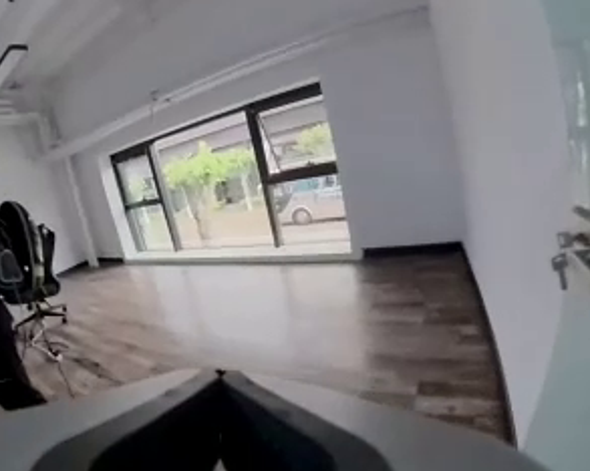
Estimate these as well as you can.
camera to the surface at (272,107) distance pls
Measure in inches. 125.5 in
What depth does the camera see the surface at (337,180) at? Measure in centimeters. 331.8 cm
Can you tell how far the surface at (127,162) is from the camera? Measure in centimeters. 429.8 cm
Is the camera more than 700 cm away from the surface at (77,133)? no
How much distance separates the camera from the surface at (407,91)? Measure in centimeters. 247.0 cm
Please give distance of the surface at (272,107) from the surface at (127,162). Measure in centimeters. 270.6 cm
